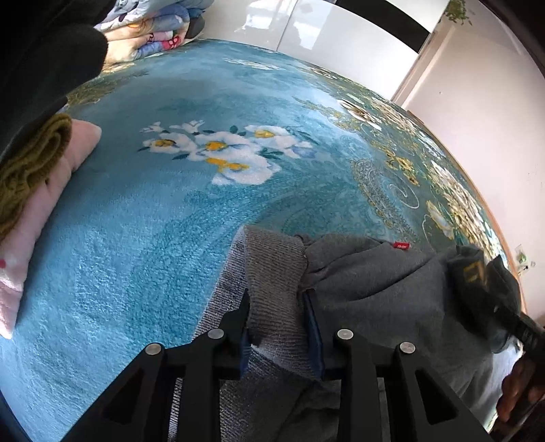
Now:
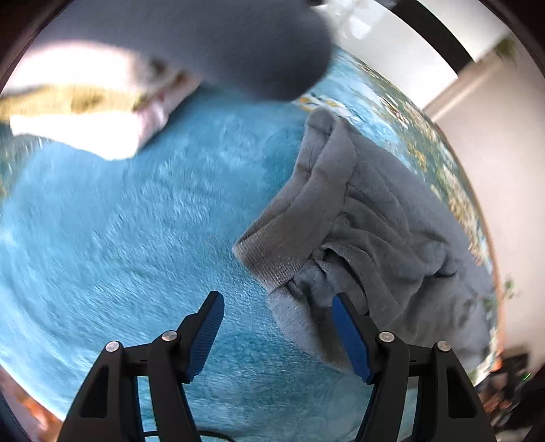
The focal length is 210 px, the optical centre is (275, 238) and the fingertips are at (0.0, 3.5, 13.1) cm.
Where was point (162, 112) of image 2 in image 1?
[8, 280]
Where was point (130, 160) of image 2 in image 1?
[14, 337]
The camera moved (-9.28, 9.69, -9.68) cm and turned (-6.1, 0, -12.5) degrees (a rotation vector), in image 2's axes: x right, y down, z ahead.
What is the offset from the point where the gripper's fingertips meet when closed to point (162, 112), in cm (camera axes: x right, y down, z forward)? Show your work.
Same point in image 1: (8, 280)
Lens distortion: too large to triangulate
Depth by eye ≈ 14.5 cm
Right of the camera ≈ -10.3 cm
Down from the camera ≈ -11.5 cm
From the fingertips = (right, down, depth) - fingertips = (-10.3, -11.5, 14.5) - (0.0, 3.5, 13.1) = (-10.3, -15.0, 1.4) cm
Between the fingers? no
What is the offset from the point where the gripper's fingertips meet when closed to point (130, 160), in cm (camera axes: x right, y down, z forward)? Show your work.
Same point in image 1: (14, 337)
Lens distortion: too large to triangulate
Depth by eye ≈ 14.5 cm
Right of the camera ≈ -12.9 cm
Down from the camera ≈ -6.9 cm
From the fingertips = (right, down, depth) - fingertips = (-12.9, -6.9, 14.5) - (0.0, 3.5, 13.1) = (-12.9, -10.4, 1.4) cm
Between the fingers? no
